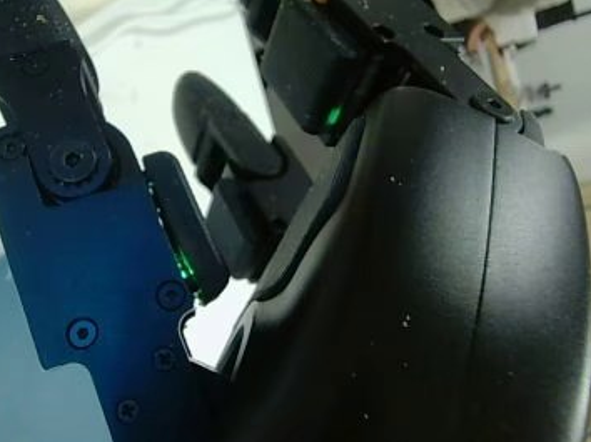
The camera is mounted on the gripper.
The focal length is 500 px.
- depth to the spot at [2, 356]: 25.6 cm
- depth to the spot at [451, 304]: 6.4 cm
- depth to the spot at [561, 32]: 301.5 cm
